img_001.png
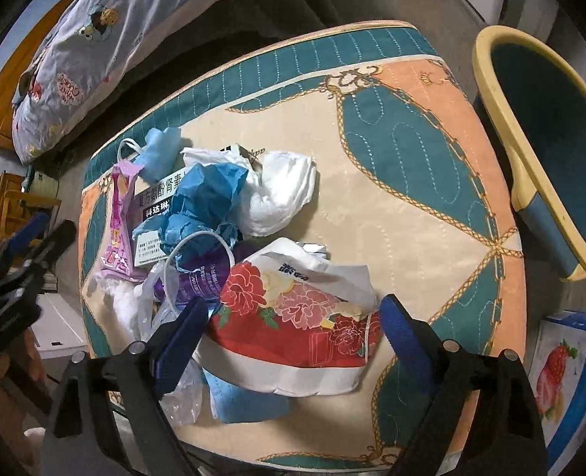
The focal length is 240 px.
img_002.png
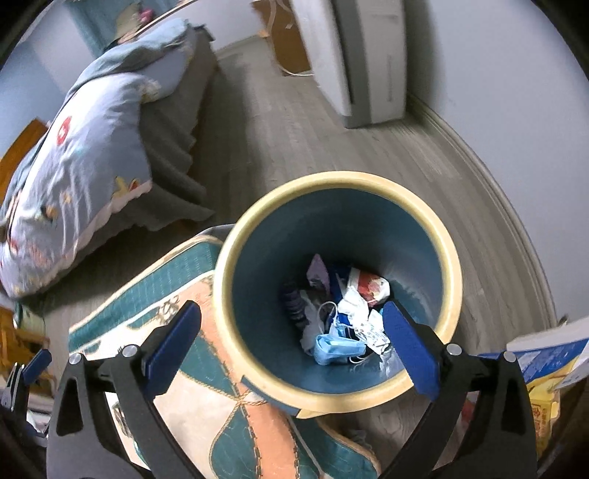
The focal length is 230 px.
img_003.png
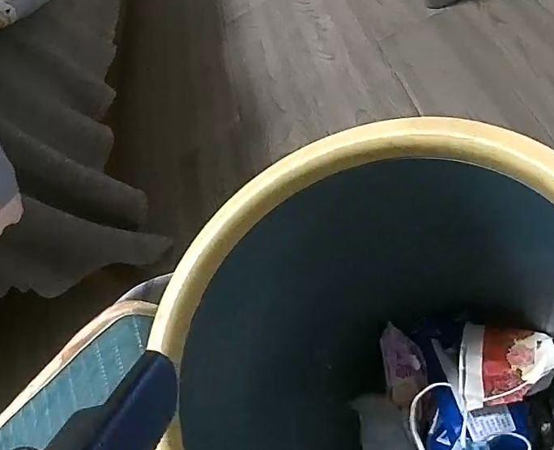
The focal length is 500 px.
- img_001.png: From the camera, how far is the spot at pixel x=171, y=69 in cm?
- ~61.4 centimeters
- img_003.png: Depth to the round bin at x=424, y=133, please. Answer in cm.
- ~24.5 centimeters
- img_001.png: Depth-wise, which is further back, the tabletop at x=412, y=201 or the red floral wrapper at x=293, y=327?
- The tabletop
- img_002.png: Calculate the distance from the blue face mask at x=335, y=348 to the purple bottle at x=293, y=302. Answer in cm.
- ~11.2 centimeters
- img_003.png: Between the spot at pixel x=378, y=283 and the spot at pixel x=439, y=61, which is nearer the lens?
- The spot at pixel x=378, y=283
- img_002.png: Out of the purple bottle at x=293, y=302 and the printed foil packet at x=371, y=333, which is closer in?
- The printed foil packet
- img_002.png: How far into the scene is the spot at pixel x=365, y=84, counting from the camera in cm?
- ~53.1 centimeters
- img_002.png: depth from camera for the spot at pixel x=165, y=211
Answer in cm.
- ~50.1 centimeters
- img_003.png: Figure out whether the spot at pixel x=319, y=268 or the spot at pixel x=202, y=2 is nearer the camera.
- The spot at pixel x=319, y=268
